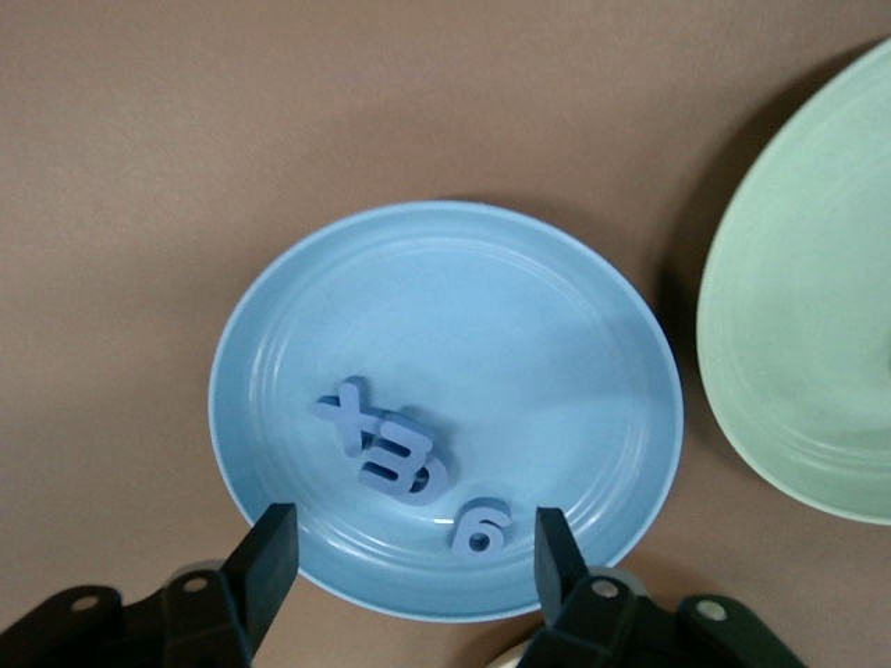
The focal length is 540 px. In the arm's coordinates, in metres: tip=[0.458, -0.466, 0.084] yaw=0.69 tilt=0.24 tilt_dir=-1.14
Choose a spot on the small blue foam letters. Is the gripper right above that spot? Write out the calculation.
Small blue foam letters: pixel (396, 457)
Going straight down, the gripper lands at: (438, 415)
Error right in the image ~ -0.019 m
Error up in the image ~ -0.013 m
Image right, in the arm's axes = (cos(yaw), sin(yaw)) = (cos(0.69), sin(0.69)) = (0.771, 0.637)
Image up, in the arm's axes = (-sin(yaw), cos(yaw)) = (-0.637, 0.771)
Move = error right * image right + error up * image up = -0.019 * (0.771, 0.637) + (-0.013) * (-0.637, 0.771) = (-0.006, -0.022) m
New position = tip + move = (0.458, -0.466) + (-0.006, -0.022) = (0.452, -0.488) m
Distance to move = sqrt((-0.006)**2 + (-0.022)**2) = 0.023 m
Lined up (within 0.02 m)? 0.023 >= 0.02, so no
